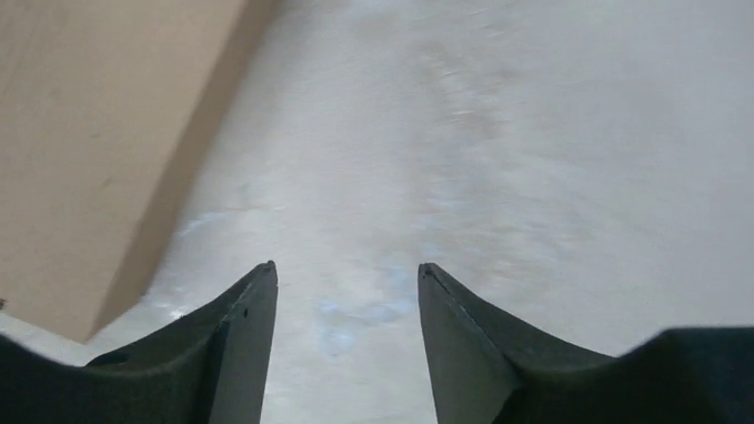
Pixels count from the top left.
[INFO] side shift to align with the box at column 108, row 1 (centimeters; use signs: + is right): -8.1
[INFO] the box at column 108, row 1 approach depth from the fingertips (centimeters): 7.7
